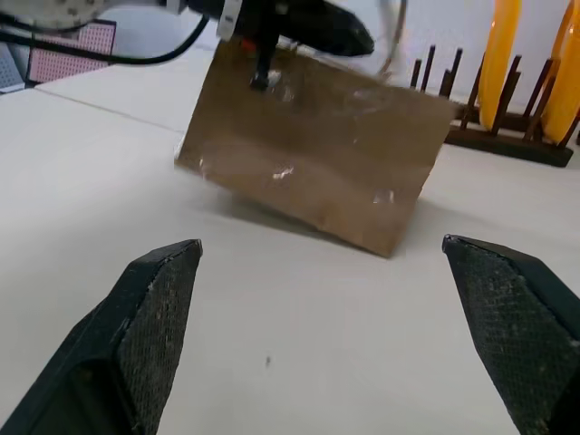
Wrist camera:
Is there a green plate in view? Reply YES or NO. NO.
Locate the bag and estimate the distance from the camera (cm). (317, 154), 27.9 cm
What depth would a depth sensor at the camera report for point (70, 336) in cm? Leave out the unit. 6.2
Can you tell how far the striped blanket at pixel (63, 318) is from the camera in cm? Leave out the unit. Can't see any striped blanket.
